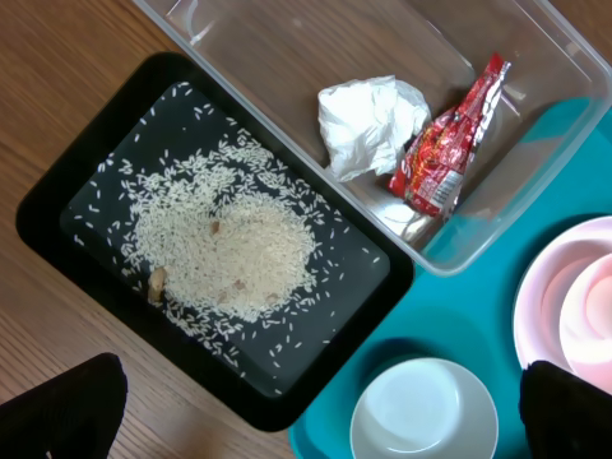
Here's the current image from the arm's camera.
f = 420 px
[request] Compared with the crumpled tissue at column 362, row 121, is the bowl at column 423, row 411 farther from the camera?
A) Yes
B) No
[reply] A
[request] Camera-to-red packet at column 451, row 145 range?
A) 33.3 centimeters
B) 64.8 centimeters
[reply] A
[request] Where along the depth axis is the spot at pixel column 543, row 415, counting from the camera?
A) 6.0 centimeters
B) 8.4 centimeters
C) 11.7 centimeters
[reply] B
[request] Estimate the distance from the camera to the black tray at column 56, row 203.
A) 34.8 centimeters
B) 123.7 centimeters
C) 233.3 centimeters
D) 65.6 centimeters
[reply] A
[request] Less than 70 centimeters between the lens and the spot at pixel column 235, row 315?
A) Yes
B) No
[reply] A
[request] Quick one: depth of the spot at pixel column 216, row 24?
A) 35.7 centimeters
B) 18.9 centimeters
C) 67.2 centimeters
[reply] A
